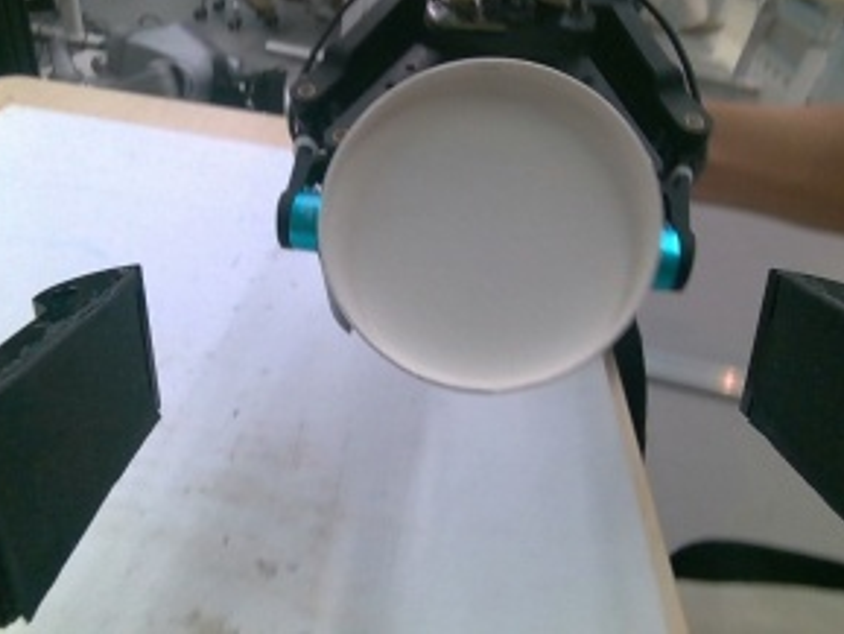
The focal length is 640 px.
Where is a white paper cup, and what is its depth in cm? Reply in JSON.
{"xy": [492, 220], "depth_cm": 15.0}
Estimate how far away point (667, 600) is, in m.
0.264
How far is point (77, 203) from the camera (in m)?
0.449
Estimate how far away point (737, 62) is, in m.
3.020
